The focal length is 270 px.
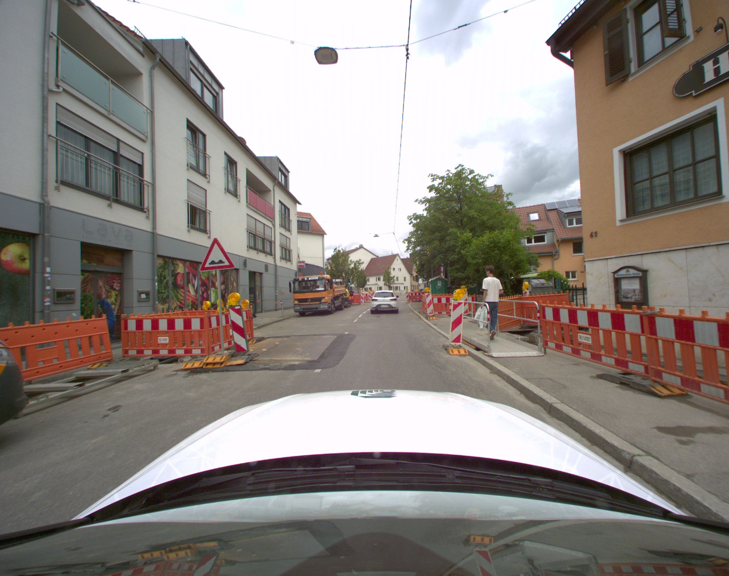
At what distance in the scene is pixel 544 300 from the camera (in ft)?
26.7

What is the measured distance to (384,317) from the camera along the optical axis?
564 inches

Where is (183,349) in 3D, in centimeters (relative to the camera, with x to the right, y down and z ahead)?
(-438, 147, 642)

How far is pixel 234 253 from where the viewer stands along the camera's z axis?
15838 millimetres

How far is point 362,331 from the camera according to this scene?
969 cm

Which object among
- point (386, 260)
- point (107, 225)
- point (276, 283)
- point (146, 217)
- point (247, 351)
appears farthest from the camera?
point (386, 260)

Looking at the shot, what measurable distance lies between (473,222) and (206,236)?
14.8 m

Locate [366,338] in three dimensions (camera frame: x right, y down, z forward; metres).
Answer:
(-0.09, 1.61, 8.56)

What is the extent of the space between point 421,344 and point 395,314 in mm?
8746

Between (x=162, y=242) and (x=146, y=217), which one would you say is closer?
(x=146, y=217)

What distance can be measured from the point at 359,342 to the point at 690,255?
6910 millimetres

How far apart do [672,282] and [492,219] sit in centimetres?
1138

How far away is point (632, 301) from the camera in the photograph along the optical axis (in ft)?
18.0

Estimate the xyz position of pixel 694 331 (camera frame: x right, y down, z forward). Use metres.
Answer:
(3.69, 0.51, 3.10)

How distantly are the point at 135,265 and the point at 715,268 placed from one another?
48.1 feet

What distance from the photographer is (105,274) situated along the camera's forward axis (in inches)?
352

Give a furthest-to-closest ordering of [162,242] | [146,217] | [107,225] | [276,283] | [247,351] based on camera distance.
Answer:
[276,283] > [162,242] > [146,217] > [107,225] > [247,351]

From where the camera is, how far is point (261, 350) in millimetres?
7224

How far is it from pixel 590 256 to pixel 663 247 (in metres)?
1.29

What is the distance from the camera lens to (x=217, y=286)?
14285mm

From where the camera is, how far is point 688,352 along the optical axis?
4747mm

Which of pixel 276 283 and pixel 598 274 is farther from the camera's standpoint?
pixel 276 283
